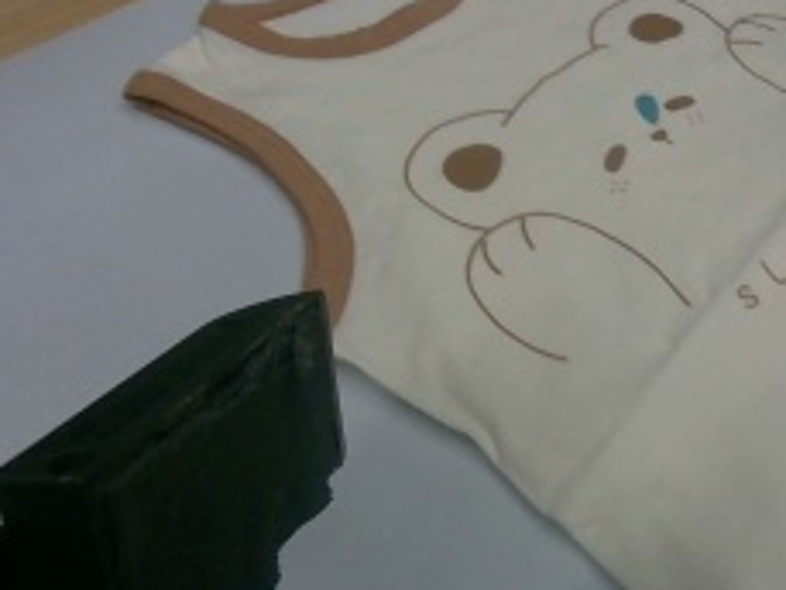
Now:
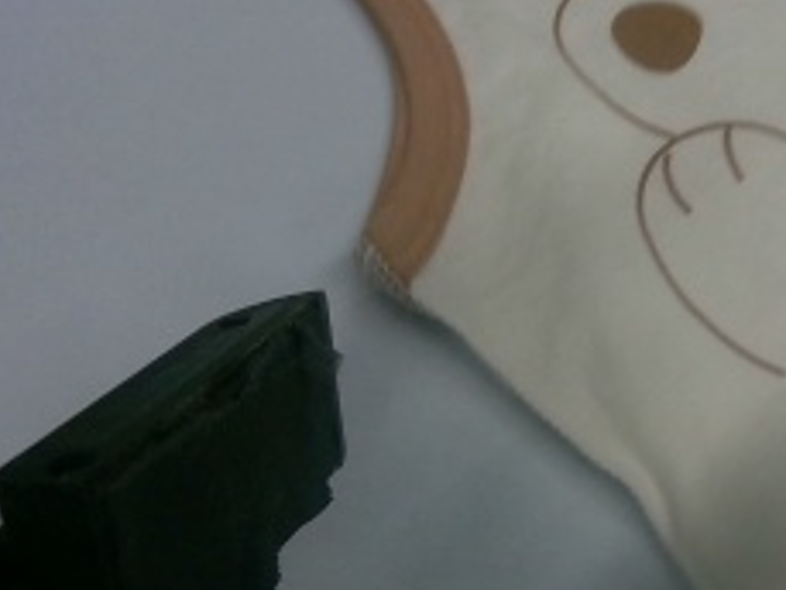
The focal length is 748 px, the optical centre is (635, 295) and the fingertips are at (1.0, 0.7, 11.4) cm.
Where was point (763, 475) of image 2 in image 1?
[554, 418]
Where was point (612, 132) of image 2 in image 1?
[447, 233]
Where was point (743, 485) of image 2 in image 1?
[542, 425]
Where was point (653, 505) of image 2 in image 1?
[487, 445]
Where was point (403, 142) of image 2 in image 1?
[312, 261]
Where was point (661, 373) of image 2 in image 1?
[487, 371]
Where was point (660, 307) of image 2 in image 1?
[485, 332]
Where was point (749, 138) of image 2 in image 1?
[538, 222]
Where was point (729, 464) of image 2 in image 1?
[532, 415]
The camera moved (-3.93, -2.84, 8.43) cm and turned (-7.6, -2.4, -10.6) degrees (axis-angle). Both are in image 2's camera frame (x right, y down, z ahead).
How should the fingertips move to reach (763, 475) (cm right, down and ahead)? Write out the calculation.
Same point in image 1: (554, 418)
Lens distortion: small
Without the rotation = (554, 418) rotated by (7.6, 2.4, 10.6) degrees = (574, 304)
Parallax in x = 574 - 763 = -189 px
Pixels from centre = 574 - 635 = -61 px
Depth = (focal length × move right - pixels from centre × move ahead) / parallax = (748 × (-3.93) - (-61) × 8.43) / (-189) = (-2939.64 - (-514.23)) / (-189) = -2425.41 / (-189) = 12.8 cm
Right of the camera = (x - centre x) × depth / focal length = (763 - 635) × 12.8 / 748 = 2.2 cm
Down from the camera = (y - centre y) × depth / focal length = (475 - 295) × 12.8 / 748 = 3.1 cm
Offset = (right, down, depth) - fingertips = (2.2, 3.1, 12.8) - (1.0, 0.7, 11.4) = (1.2, 2.4, 1.4) cm
Between the fingers? no
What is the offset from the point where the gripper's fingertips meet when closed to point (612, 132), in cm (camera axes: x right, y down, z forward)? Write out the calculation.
Same point in image 1: (447, 233)
Lens distortion: small
Without the rotation = (447, 233) rotated by (7.6, 2.4, 10.6) degrees = (500, 102)
Parallax in x = 500 - 612 = -112 px
Pixels from centre = 500 - 635 = -135 px
Depth = (focal length × move right - pixels from centre × move ahead) / parallax = (748 × (-3.93) - (-135) × 8.43) / (-112) = (-2939.64 - (-1138.05)) / (-112) = -1801.59 / (-112) = 16.1 cm
Right of the camera = (x - centre x) × depth / focal length = (612 - 635) × 16.1 / 748 = -0.5 cm
Down from the camera = (y - centre y) × depth / focal length = (132 - 295) × 16.1 / 748 = -3.5 cm
Offset = (right, down, depth) - fingertips = (-0.5, -3.5, 16.1) - (1.0, 0.7, 11.4) = (-1.5, -4.2, 4.7) cm
Between the fingers? no
